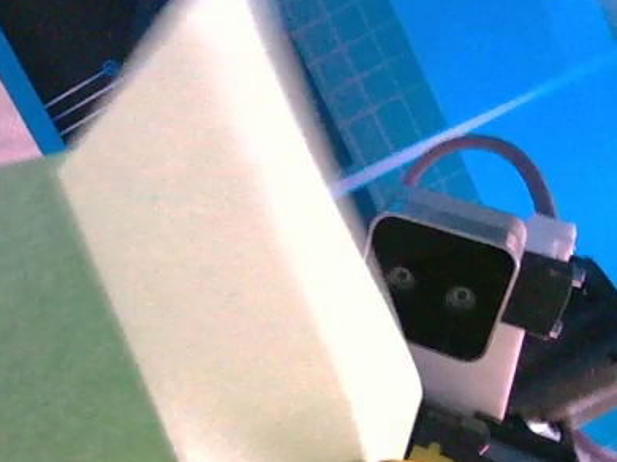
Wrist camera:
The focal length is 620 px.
point (587, 84) depth estimate ... 672 mm
point (431, 35) camera range ... 684 mm
closer: point (510, 30) or point (526, 359) ... Point (526, 359)
